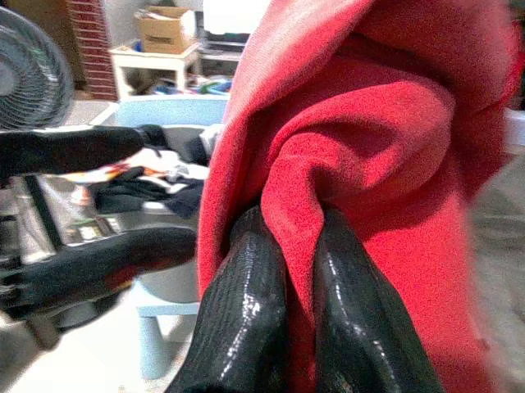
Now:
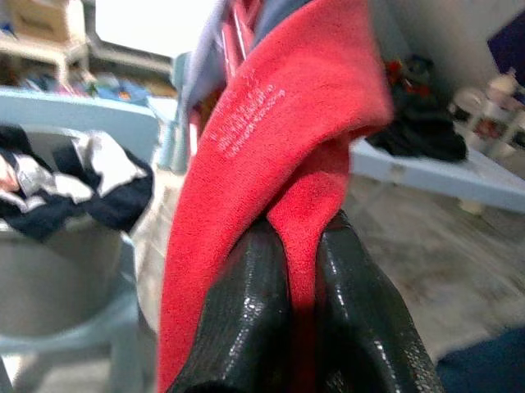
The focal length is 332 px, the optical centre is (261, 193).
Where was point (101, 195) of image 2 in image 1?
hidden
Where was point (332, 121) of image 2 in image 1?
moved
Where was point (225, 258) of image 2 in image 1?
on the gripper
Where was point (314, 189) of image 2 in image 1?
moved
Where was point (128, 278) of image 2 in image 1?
hidden
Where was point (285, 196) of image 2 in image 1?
moved
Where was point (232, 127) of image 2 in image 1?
moved
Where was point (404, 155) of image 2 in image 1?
out of view
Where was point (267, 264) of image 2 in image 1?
on the gripper
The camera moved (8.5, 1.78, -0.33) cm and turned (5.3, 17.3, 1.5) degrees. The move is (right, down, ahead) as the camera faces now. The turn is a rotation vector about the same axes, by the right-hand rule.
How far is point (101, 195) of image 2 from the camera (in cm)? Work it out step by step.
In image 1: hidden, so can't triangulate
Depth by eye ≈ 55.2 cm
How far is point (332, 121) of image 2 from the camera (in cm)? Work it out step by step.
In image 1: it moved, so can't triangulate
Depth by eye ≈ 8.4 cm
